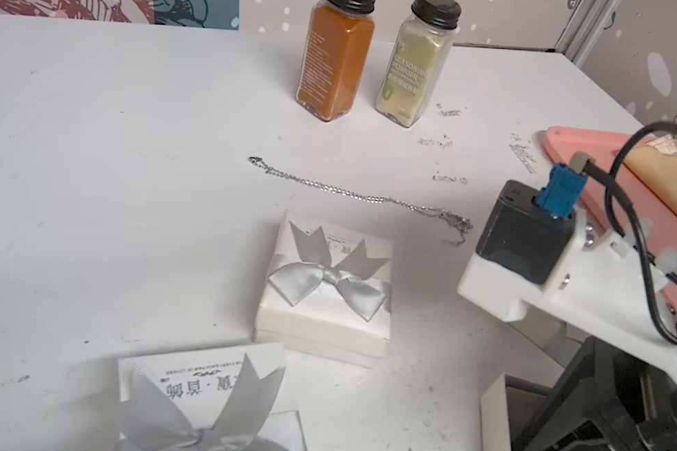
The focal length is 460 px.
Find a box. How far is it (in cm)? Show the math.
Position in the image: (319, 325)
Edges: (316, 355), (346, 229)
Size in the image = √((346 − 316)² + (355 − 229)²) = 130 px
Physical size ≈ 7.6 cm
Distance = focal length × physical size / size in the image = 460 × 7.6 / 130 = 26.9 cm
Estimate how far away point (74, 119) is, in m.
0.339
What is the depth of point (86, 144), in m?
0.327
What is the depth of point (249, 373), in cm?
21.7
